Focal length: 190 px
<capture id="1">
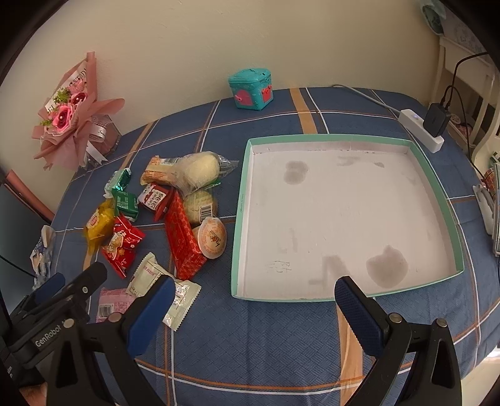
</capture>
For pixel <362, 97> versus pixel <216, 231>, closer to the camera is pixel <216, 231>.
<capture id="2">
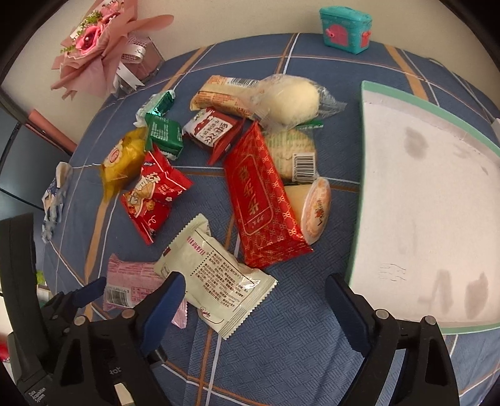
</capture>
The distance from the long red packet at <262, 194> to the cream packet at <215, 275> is 0.07 meters.
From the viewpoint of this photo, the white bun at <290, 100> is 0.14 meters away.
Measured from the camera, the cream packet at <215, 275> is 0.13 meters away.
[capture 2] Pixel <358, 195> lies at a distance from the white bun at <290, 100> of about 0.10 meters.
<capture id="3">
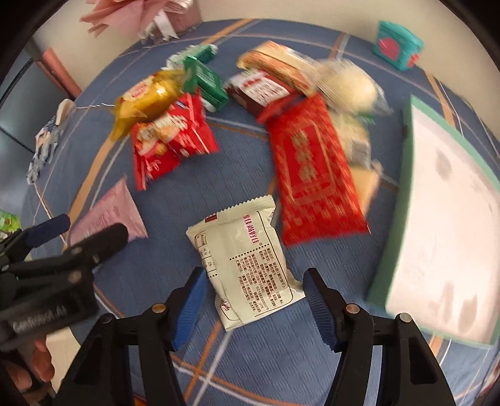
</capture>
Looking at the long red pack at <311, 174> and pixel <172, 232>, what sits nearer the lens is the long red pack at <311, 174>.
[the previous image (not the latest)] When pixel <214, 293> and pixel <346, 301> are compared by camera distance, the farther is pixel <214, 293>.
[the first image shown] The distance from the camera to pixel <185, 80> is 0.39 meters.
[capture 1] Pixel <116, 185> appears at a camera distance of 0.32 meters.
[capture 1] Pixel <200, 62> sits 0.35 meters from the camera.
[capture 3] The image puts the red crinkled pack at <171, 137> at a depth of 0.12 meters.
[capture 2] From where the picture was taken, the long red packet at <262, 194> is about 0.13 meters away.
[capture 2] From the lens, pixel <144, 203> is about 0.16 meters away.
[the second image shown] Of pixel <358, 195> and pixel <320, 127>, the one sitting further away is pixel <320, 127>.
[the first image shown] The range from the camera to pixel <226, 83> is 0.41 meters.
